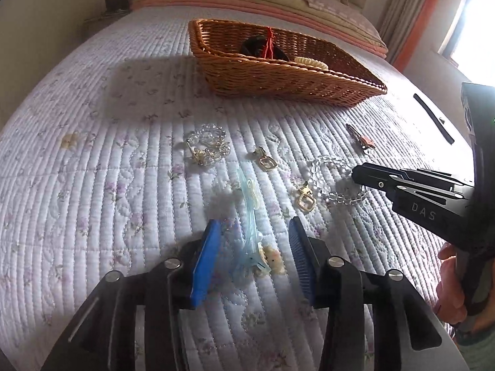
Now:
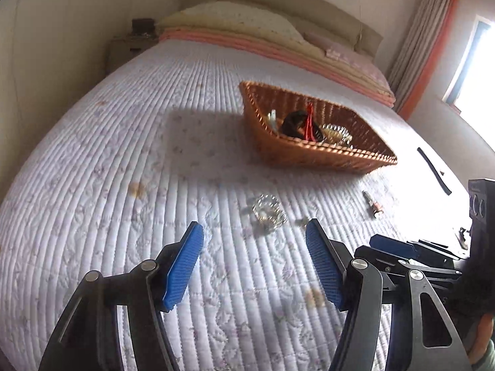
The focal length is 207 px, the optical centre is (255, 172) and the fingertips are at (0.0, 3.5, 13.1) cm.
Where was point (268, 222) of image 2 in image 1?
[205, 156]
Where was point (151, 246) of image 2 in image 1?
[70, 196]
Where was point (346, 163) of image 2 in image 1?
[321, 91]
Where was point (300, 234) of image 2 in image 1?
[251, 170]
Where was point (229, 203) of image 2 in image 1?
[161, 139]
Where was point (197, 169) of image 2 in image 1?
[132, 109]
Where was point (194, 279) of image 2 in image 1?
[106, 232]
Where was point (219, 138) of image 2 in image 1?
[166, 78]
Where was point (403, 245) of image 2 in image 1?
[398, 172]
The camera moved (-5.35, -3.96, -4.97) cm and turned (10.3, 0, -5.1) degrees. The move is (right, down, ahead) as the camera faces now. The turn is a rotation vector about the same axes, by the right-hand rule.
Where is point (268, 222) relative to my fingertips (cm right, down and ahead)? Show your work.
Match in image 1: (205, 156)
Lens distortion: small
With the camera's turn undone = (205, 156) rotated by (-10.3, 0, 5.1) degrees = (205, 189)
Disparity in x = 205 − 268 = -63 px
Pixels from centre = 205 − 255 = -50 px
Depth = (focal length × move right − pixels from centre × move ahead) / disparity = (207 × (-5.35) − (-50) × (-4.97)) / (-63) = (-1107.45 − 248.5) / (-63) = -1355.95 / (-63) = 21.5 cm
Right of the camera = (x − centre x) × depth / focal length = (268 − 255) × 21.5 / 207 = 1.4 cm
Down from the camera = (y − centre y) × depth / focal length = (222 − 172) × 21.5 / 207 = 5.2 cm
Offset = (right, down, depth) − fingertips = (1.4, 5.2, 21.5) − (0.0, 3.5, 13.1) = (1.4, 1.7, 8.4) cm
Between the fingers? no
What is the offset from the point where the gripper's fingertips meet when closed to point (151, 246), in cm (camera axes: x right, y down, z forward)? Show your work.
Match in image 1: (70, 196)
Lens distortion: too large to triangulate
Depth ≈ 15.6 cm
Right of the camera ≈ -9.1 cm
Down from the camera ≈ 6.4 cm
Offset = (right, down, depth) − fingertips = (-9.1, 6.4, 15.6) − (0.0, 3.5, 13.1) = (-9.1, 2.9, 2.5) cm
Between the fingers? no
